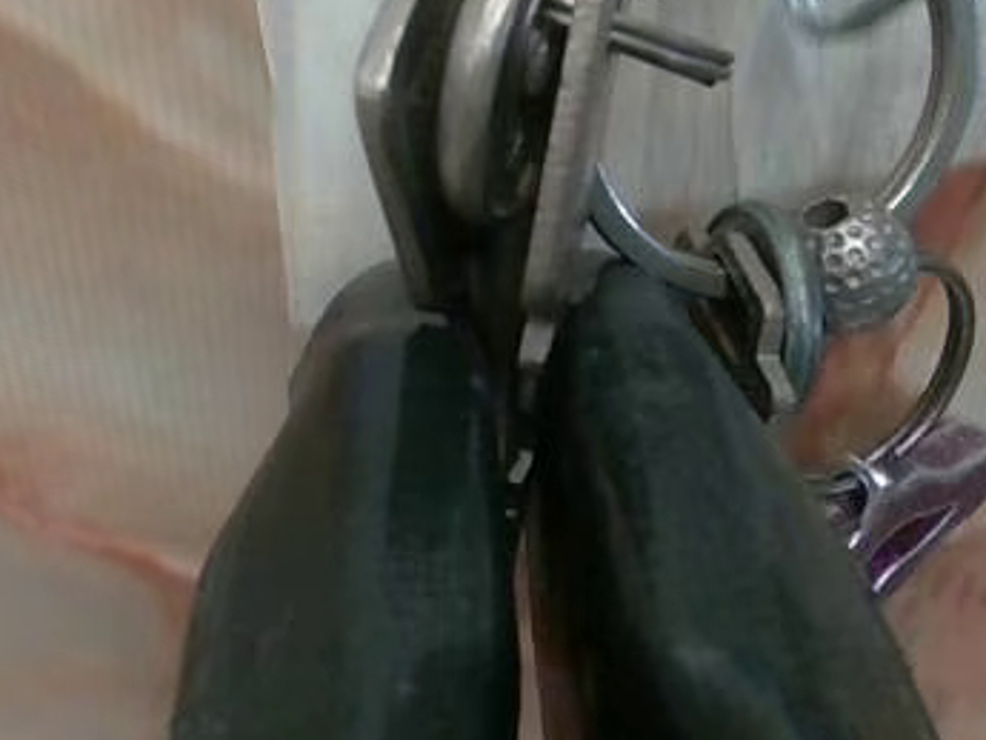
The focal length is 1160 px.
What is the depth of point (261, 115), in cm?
10.4
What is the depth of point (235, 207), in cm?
10.9
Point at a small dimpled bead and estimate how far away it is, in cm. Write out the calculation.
Location: (861, 241)
Edge pixels: (853, 205), (877, 323)
Span in the image = √((877 − 853)² + (323 − 205)²) = 120 px
True span ≈ 1.1 cm
Distance = focal length × true span / span in the image = 1160 × 1.1 / 120 = 10.6 cm
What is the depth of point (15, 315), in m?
0.11
